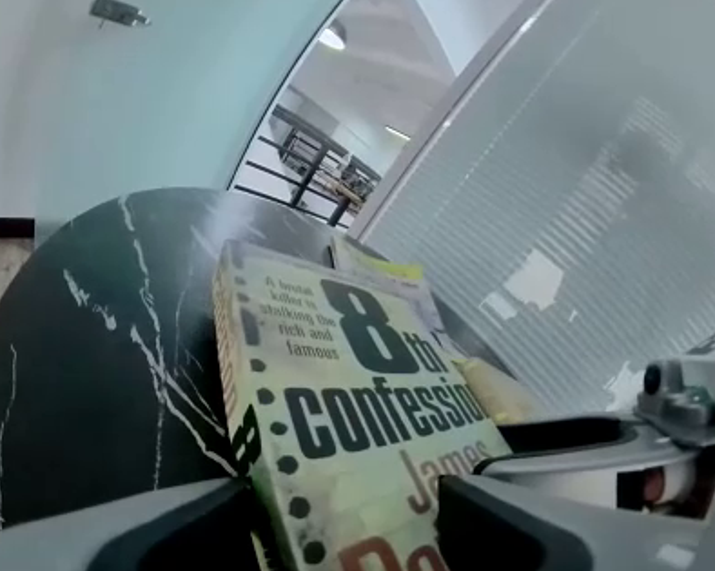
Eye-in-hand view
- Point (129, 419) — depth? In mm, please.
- It's roughly 91 millimetres from the lens.
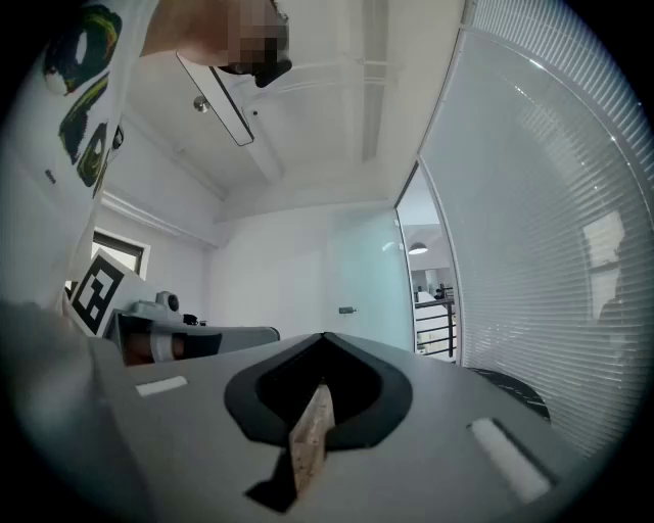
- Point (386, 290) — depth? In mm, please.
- It's roughly 1808 millimetres from the lens.
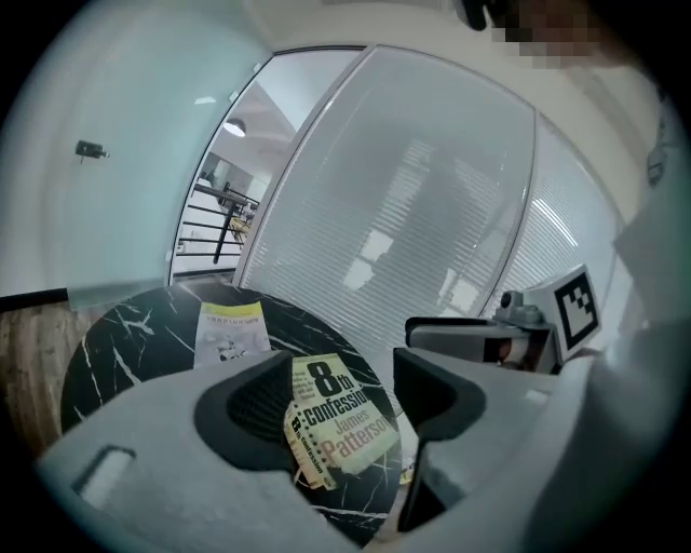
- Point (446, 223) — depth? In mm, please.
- It's roughly 573 millimetres from the lens.
